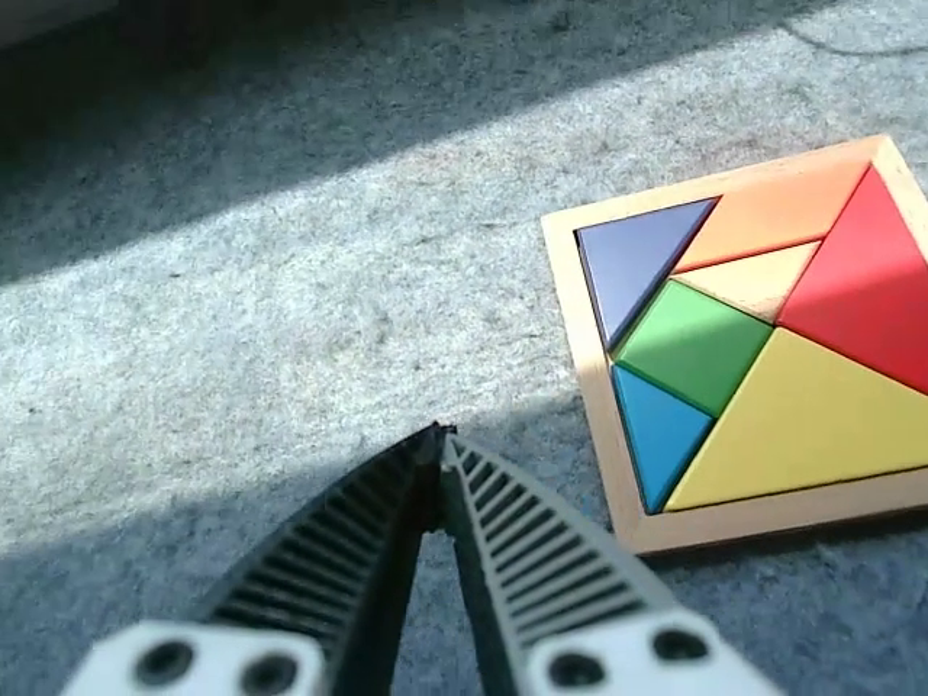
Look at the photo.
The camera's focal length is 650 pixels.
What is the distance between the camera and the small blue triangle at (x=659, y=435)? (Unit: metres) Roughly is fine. ~0.20 metres
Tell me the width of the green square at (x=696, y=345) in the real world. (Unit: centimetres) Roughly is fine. ~4 centimetres
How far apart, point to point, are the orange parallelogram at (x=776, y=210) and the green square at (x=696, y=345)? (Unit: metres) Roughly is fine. ~0.06 metres
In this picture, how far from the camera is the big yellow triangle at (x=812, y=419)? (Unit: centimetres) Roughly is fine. ~19 centimetres
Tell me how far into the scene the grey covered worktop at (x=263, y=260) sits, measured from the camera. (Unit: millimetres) ~274 millimetres
